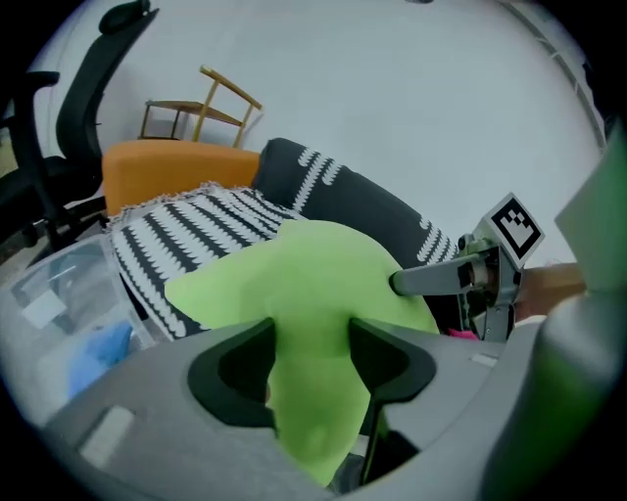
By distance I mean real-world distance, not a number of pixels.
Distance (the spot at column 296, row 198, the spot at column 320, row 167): 166 millimeters.
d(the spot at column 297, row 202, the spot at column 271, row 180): 152 millimeters.
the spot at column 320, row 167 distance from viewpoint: 574 millimeters.
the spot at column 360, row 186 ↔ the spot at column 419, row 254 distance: 380 millimeters.
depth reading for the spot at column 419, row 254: 541 millimeters.
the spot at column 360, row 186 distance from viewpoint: 555 millimeters.
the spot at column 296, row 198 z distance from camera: 623 millimeters.
